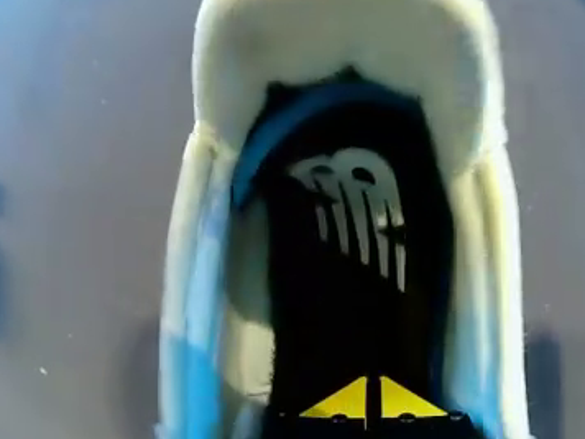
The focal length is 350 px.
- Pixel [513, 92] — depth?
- 15.2cm
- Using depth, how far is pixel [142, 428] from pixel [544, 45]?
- 32.1cm
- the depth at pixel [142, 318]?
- 15.6cm
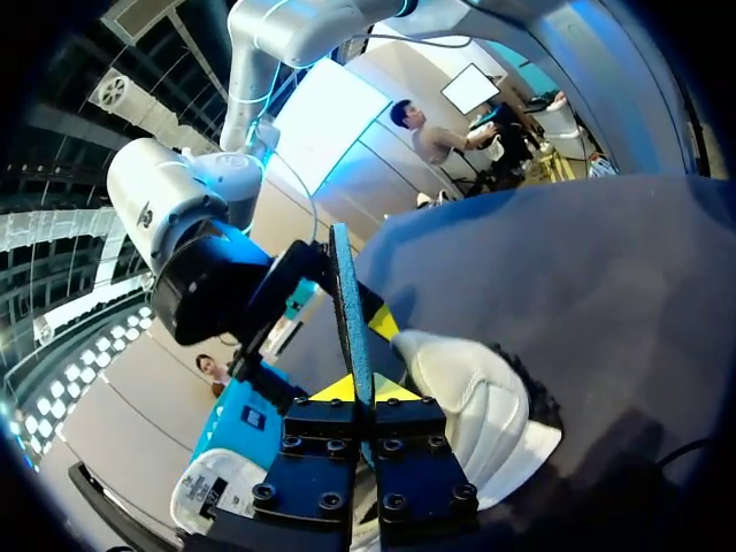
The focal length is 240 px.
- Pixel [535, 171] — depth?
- 154.0cm
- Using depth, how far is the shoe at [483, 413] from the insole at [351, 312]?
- 8.0cm
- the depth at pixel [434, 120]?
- 194.1cm
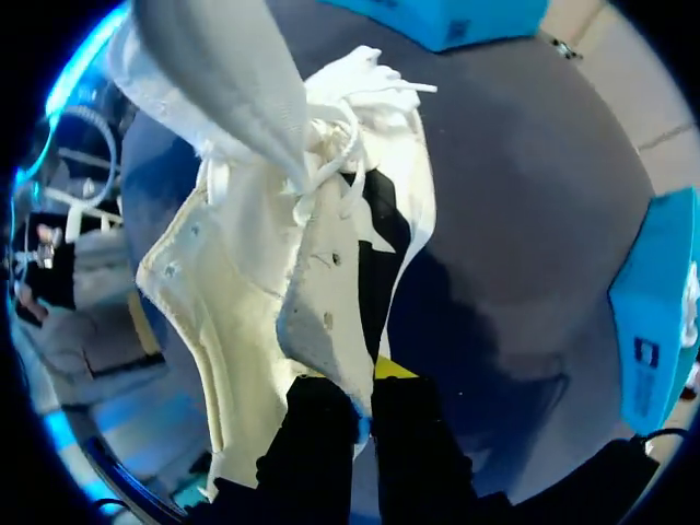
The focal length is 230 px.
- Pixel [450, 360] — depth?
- 21.3cm
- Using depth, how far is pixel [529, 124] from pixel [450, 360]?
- 30.3cm
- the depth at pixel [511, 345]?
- 20.3cm
